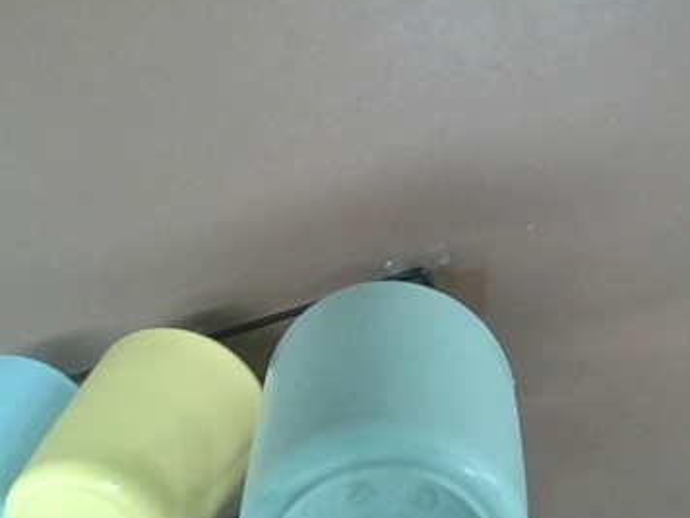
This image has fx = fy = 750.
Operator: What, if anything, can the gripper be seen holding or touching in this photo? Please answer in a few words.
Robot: Nothing; no gripper is visible
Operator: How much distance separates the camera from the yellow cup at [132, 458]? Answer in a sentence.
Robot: Its depth is about 0.245 meters.
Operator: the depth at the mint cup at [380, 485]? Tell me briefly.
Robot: Looks like 0.139 meters.
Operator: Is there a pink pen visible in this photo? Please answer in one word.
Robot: No
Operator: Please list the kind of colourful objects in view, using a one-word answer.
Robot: Cups
